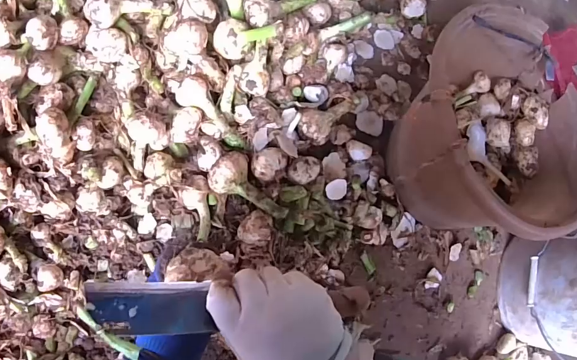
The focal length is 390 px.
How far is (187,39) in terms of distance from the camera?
49.4 cm

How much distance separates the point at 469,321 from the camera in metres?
0.608

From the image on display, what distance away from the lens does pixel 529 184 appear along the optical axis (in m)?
0.526

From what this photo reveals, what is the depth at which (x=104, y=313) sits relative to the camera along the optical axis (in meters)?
0.261

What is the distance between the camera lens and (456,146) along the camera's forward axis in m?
0.358

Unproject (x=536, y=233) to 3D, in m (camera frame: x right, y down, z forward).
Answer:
(0.271, 0.056, 0.352)

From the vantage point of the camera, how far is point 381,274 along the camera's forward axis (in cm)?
61.9

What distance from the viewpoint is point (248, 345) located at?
268 millimetres

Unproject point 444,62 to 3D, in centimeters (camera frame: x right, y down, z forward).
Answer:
(17.0, -12.1, 37.5)

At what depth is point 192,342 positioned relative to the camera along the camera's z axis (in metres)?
0.318

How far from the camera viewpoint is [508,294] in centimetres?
59.4

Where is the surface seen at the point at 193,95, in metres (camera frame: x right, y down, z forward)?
(-0.137, -0.124, 0.546)
